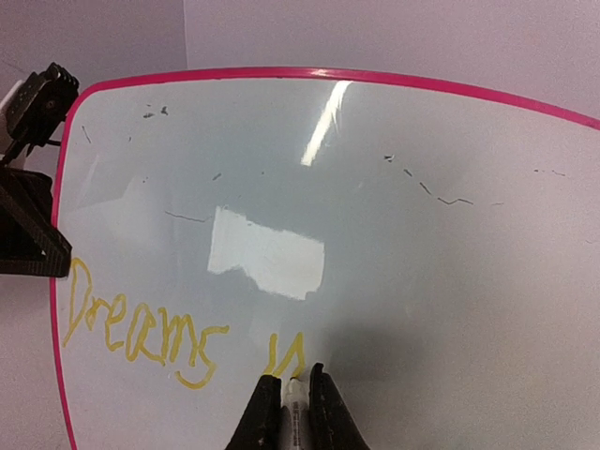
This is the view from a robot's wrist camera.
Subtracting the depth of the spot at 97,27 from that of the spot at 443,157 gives -14.1 in.
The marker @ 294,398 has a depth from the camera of 3.2 in.
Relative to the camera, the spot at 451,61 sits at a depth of 16.8 in.
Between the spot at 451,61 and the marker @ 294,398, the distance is 20.8 in.
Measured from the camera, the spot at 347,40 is 19.8 in away.
